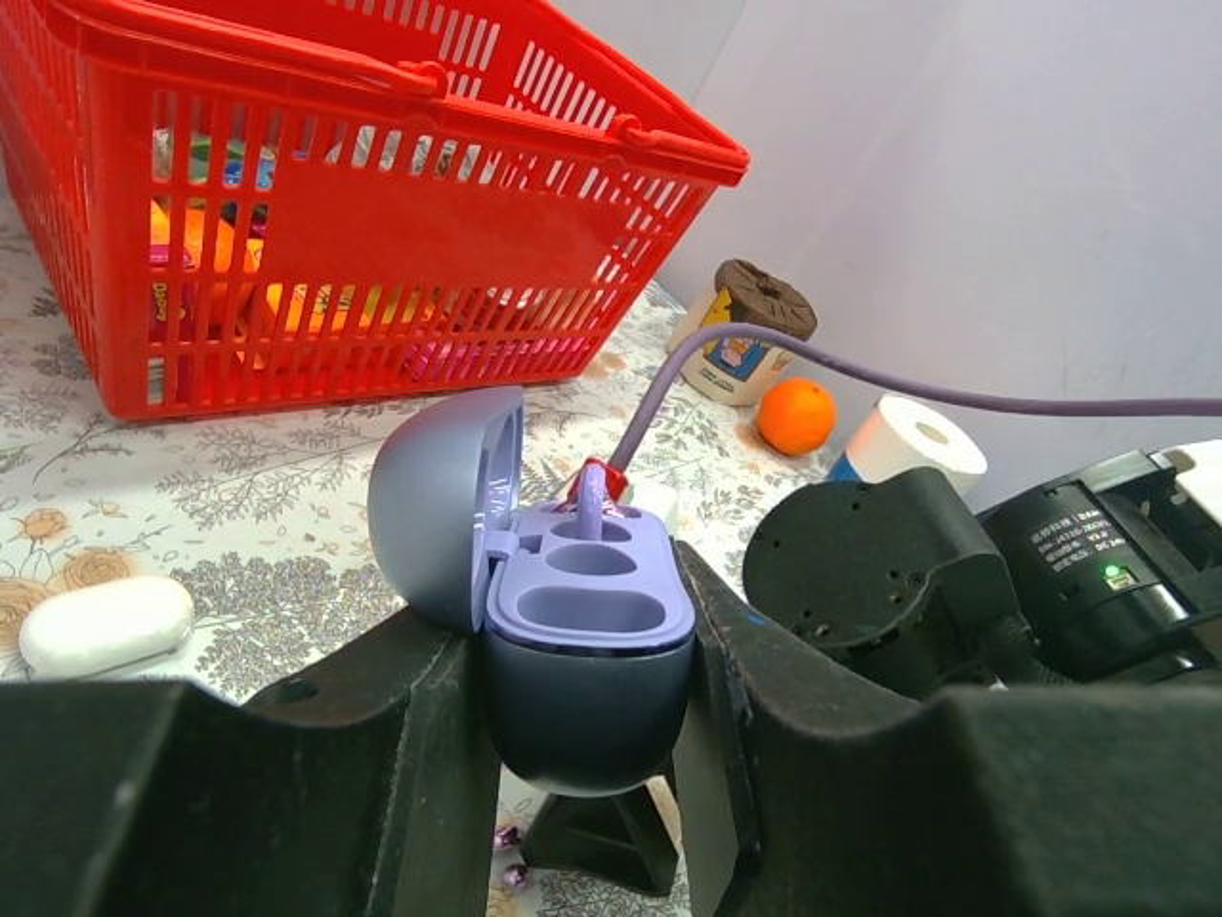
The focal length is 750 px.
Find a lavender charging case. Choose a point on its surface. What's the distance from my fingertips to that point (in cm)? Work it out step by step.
Where the fingertips would meet: at (589, 556), depth ~ 14.9 cm
Lavender charging case: at (583, 621), depth ~ 10.0 cm
Ahead = object depth - fingertip depth = 10.0 - 14.9 = -4.9 cm
Right of the fingertips ~ 0.0 cm
Down from the fingertips ~ 0.3 cm
Straight-line distance = sqrt(ahead**2 + right**2 + down**2) = sqrt((-4.9)**2 + 0.0**2 + 0.3**2) = 4.9 cm
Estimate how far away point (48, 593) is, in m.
0.347
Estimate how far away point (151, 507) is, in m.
0.404
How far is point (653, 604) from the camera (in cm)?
9.9
